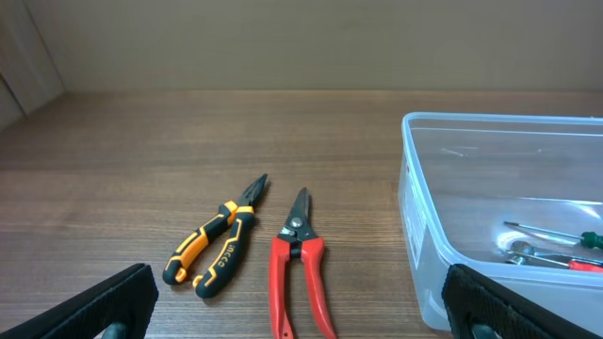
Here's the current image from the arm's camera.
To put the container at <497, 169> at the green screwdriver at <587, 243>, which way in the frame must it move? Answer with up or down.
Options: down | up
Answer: down
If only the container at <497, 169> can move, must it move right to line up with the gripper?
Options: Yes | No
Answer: No
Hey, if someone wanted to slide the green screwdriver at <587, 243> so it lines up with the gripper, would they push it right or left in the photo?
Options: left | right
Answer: left
